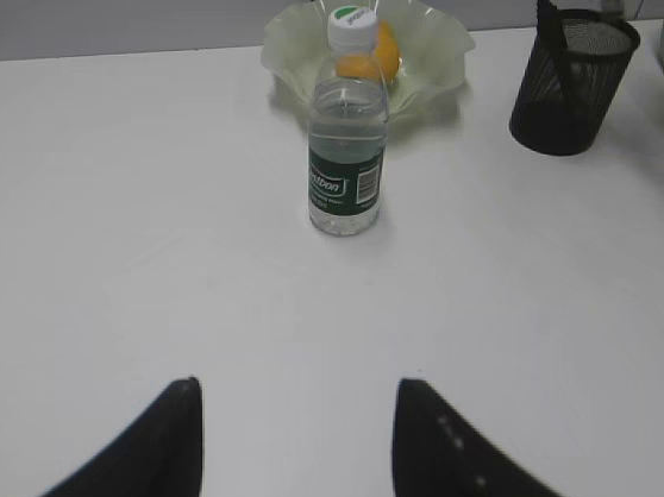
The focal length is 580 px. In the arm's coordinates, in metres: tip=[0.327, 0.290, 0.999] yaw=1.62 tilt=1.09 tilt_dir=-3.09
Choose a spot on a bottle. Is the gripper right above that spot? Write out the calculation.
Bottle: pixel (348, 106)
Where the gripper would land: below the picture
Offset right in the picture ≈ 0.038 m
Offset up in the picture ≈ 0.295 m
Picture right, in the arm's axes = (cos(yaw), sin(yaw)) = (cos(1.62), sin(1.62)) = (-0.049, 0.999)
Picture up, in the arm's axes = (-sin(yaw), cos(yaw)) = (-0.999, -0.049)
Move = offset right · picture right + offset up · picture up = 0.038 · (-0.049, 0.999) + 0.295 · (-0.999, -0.049) = (-0.297, 0.024) m
New position = tip + move = (0.327, 0.290) + (-0.297, 0.024) = (0.030, 0.314) m
Length of the move = √((-0.297)² + 0.024²) = 0.298 m
Lined up (within 0.02 m)? 0.298 ≥ 0.02, so no
